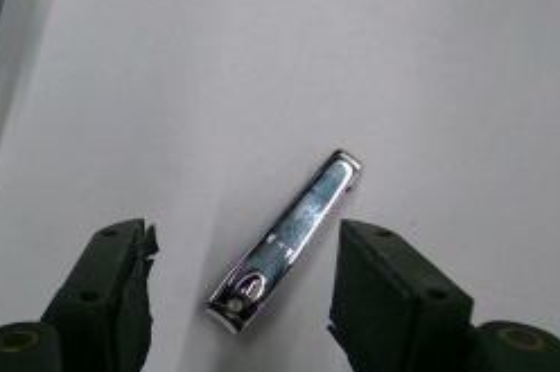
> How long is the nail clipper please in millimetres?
~57 mm
